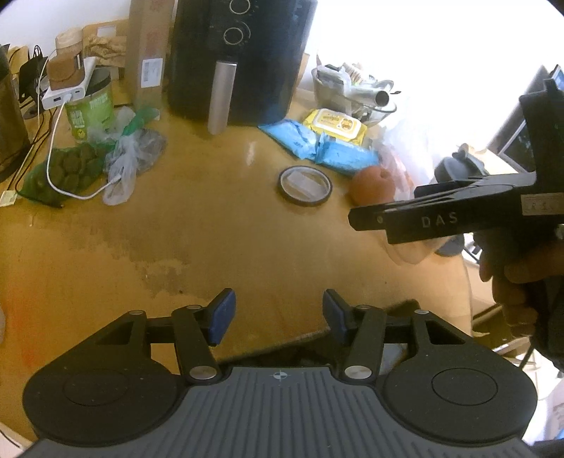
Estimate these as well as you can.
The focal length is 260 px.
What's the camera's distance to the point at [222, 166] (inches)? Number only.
16.5
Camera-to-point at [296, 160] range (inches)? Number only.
18.6
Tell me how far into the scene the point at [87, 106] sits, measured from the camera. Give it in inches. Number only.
12.6
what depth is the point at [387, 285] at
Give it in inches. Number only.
14.4
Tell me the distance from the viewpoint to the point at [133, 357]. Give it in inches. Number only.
2.4
